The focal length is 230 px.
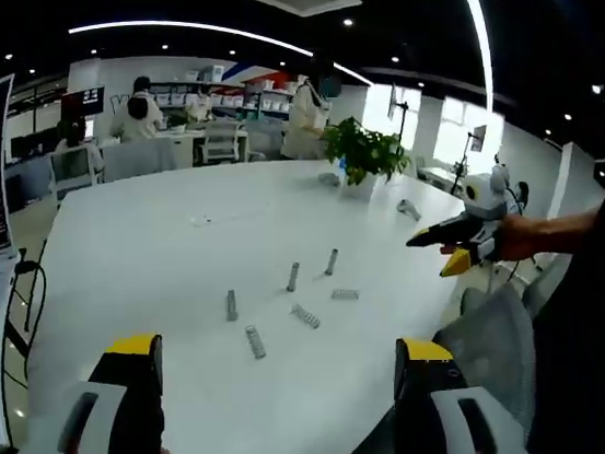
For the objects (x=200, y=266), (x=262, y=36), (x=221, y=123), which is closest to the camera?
(x=200, y=266)

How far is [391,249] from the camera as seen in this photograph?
620 mm

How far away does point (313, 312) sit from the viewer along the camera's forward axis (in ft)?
1.22

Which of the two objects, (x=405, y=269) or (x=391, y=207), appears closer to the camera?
(x=405, y=269)

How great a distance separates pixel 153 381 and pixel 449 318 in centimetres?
51.4

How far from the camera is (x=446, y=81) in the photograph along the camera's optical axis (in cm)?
354.2

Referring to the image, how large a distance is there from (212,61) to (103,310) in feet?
21.03

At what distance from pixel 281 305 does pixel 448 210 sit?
1.24 m

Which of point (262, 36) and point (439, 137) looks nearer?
point (262, 36)

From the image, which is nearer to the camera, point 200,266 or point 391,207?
point 200,266

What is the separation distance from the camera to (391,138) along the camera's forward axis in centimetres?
83.8

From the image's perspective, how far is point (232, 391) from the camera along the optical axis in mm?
221

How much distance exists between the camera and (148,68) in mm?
3569

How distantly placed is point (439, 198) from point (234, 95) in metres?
5.63

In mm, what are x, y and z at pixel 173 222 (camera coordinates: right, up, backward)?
(-348, 14, -556)

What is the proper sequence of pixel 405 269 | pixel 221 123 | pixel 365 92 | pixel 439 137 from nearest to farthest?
pixel 405 269, pixel 221 123, pixel 439 137, pixel 365 92

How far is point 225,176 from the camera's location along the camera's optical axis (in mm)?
997

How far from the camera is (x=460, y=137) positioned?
14.181ft

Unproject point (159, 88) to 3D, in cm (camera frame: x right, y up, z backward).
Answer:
(-327.0, 334.3, -394.2)

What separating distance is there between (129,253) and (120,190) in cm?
49.9

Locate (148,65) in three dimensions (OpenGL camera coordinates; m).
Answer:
(-3.503, 3.913, -3.526)

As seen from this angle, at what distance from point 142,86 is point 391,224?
2728 millimetres

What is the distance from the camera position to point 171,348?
25.0cm
